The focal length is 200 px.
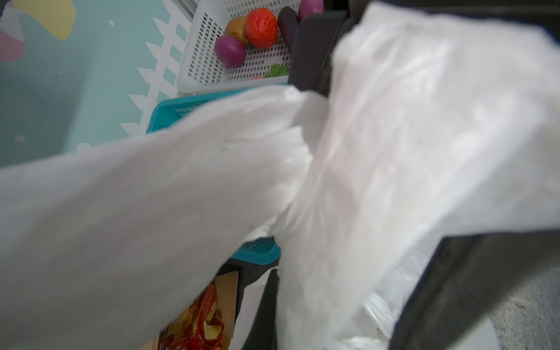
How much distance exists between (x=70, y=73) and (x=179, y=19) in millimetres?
284

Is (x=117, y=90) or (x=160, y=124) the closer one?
(x=117, y=90)

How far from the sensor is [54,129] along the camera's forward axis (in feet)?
1.022

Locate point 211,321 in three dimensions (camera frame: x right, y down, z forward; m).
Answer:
(-0.117, 0.230, 0.316)

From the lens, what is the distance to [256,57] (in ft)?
1.629

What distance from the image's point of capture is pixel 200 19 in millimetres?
467

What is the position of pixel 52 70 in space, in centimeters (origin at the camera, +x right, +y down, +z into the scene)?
(-36.3, -14.4, 30.6)

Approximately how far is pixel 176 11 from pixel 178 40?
6.2cm

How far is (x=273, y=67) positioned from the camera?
0.424m

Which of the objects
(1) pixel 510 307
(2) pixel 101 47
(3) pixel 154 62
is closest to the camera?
(1) pixel 510 307

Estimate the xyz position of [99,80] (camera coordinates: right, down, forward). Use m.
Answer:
(-0.340, -0.151, 0.360)

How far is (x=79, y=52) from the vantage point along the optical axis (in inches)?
13.14

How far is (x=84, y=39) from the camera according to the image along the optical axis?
33.9cm

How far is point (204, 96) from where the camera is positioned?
39.0 cm

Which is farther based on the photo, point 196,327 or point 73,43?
point 73,43

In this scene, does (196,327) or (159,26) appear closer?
(196,327)

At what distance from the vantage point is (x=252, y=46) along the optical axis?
509mm

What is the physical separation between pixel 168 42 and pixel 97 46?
0.154m

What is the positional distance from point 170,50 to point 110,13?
0.400ft

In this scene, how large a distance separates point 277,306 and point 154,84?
20.91 inches

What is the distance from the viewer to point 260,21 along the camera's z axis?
0.426 metres

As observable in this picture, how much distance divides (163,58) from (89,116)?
0.681ft

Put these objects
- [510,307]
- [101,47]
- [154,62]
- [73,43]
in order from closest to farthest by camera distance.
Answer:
1. [510,307]
2. [73,43]
3. [101,47]
4. [154,62]
